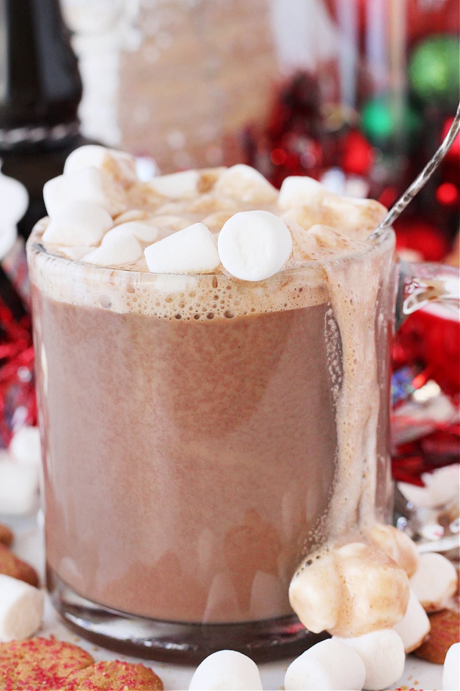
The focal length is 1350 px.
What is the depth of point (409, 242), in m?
0.667
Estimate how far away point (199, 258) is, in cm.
30.3
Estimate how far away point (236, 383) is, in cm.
31.0
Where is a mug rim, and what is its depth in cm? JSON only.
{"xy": [145, 275], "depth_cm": 30.7}
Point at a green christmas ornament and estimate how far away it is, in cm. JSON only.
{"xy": [388, 121], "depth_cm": 73.1}
